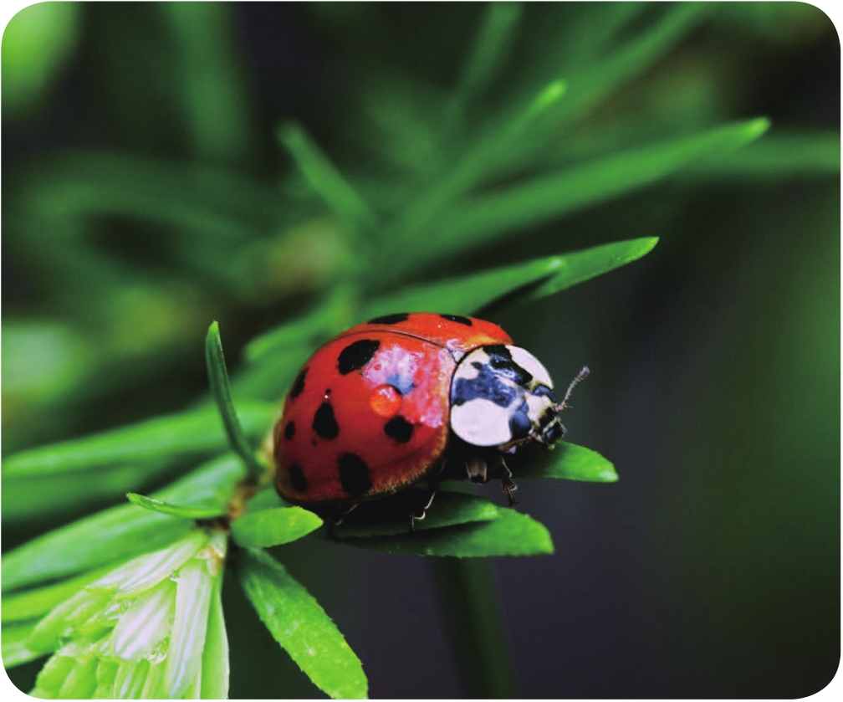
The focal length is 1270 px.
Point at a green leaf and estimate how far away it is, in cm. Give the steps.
Position in the image: (572, 189)
Edge pixels: (401, 260), (767, 123)
Size in pixels = sqrt((767 - 401)^2 + (260 - 123)^2) = 391 px
Actual size: about 1.0 cm
Depth = focal length * actual size / size in pixels = 1270 * 1.0 / 391 = 3.2 cm
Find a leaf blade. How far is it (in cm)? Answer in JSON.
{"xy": [514, 280], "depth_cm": 2.9}
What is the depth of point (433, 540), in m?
0.025
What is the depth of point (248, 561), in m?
0.027
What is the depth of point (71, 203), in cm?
4.3
